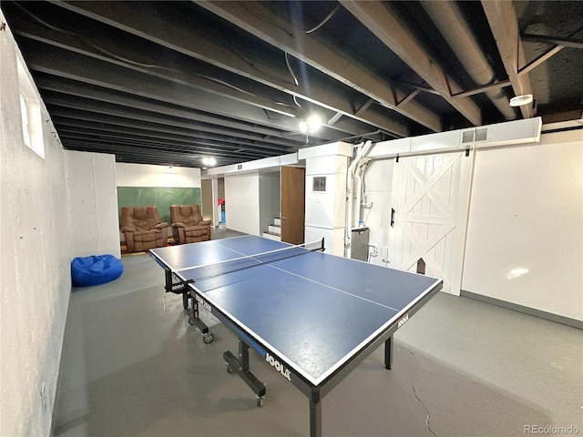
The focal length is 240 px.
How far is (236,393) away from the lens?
1832 mm

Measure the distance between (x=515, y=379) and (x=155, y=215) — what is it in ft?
25.5

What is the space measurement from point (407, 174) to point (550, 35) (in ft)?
7.82

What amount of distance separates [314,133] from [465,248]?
9.62 feet

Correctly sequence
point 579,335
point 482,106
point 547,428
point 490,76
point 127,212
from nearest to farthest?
point 547,428
point 490,76
point 579,335
point 482,106
point 127,212

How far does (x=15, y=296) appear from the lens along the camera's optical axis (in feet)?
3.32

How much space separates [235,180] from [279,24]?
286 inches

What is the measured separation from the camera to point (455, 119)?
357 cm

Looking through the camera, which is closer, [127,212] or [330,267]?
[330,267]

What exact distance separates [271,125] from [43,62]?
82.3 inches

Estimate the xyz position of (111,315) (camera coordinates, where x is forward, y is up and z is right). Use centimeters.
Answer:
(295, -121, -224)

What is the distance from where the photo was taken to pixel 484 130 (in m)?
3.01

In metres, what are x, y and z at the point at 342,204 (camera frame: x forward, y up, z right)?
(4.20, 0.25, 0.91)

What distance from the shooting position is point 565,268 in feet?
9.27

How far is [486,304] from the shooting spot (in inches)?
131

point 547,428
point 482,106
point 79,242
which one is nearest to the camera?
point 547,428

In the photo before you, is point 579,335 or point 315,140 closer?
point 579,335

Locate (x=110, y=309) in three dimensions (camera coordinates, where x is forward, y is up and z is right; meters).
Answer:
(3.11, -1.19, -2.38)

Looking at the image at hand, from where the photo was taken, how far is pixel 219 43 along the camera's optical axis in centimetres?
164

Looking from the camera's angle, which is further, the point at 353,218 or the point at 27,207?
the point at 353,218

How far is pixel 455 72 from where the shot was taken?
213cm

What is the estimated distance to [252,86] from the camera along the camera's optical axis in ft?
7.61

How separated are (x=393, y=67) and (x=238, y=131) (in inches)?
96.9
